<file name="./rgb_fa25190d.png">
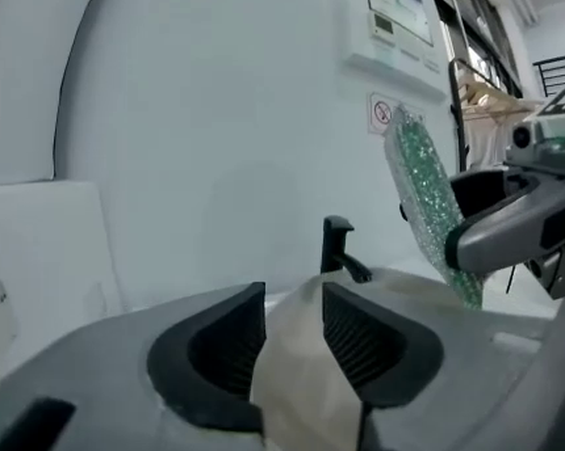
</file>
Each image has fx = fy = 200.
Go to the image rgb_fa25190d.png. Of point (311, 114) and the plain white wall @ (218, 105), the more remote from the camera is point (311, 114).
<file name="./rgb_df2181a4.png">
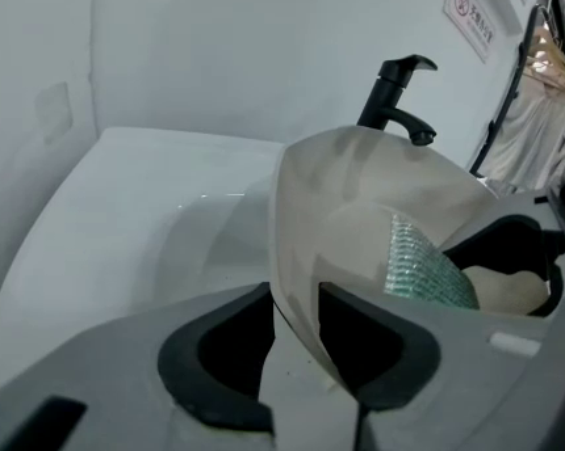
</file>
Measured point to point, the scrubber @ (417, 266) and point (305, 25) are 32 centimeters apart.
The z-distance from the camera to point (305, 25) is 19 centimeters.
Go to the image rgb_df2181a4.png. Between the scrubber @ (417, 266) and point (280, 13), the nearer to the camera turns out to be the scrubber @ (417, 266).
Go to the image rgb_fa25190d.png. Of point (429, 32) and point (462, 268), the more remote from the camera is point (429, 32).
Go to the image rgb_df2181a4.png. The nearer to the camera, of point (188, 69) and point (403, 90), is point (188, 69).
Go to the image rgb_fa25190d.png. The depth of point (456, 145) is 52 centimeters.
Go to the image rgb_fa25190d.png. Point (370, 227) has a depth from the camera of 48 centimeters.
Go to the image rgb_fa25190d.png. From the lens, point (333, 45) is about 35 centimeters away.
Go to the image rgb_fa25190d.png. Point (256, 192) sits 38 centimeters from the camera.
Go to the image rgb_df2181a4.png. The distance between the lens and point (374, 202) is 24 centimeters.
